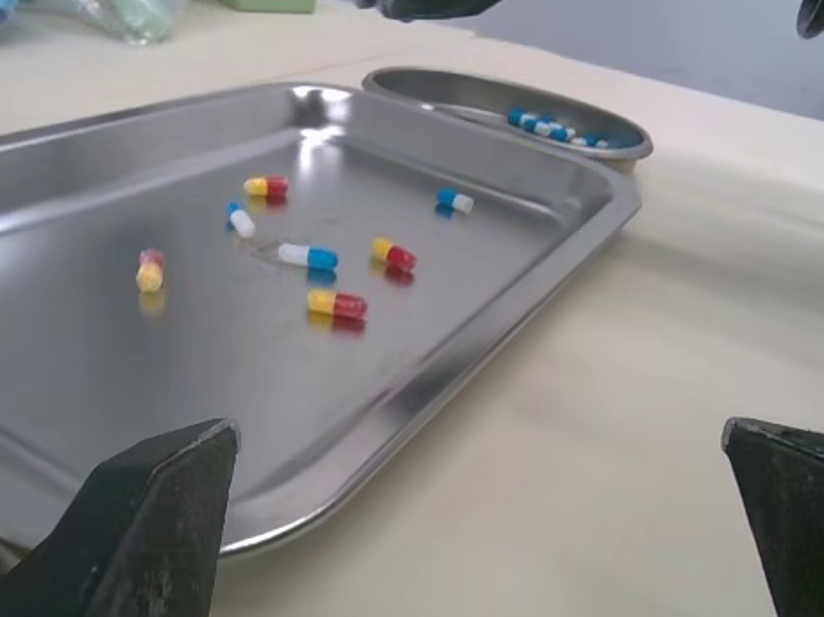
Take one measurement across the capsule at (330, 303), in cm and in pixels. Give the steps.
True span ~ 2.0 cm
Edges: (309, 299), (366, 310)
Span in the image = sqrt((366 - 309)**2 + (310 - 299)**2) = 58 px
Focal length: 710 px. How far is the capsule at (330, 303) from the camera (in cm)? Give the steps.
Depth = focal length * true span / span in the image = 710 * 2.0 / 58 = 24.5 cm
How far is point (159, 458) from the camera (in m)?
0.08
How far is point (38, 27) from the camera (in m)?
0.50
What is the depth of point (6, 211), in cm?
26.0
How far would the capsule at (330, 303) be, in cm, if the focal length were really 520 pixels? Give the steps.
Depth = focal length * true span / span in the image = 520 * 2.0 / 58 = 17.9 cm
